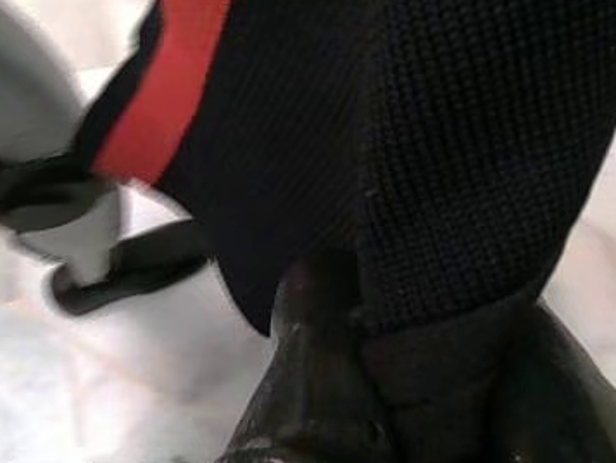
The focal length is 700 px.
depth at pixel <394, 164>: 61 mm.
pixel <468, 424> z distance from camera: 63 mm.
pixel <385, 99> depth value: 60 mm.
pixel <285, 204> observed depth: 118 mm.
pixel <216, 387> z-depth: 758 mm.
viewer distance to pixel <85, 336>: 769 mm.
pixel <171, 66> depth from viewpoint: 124 mm.
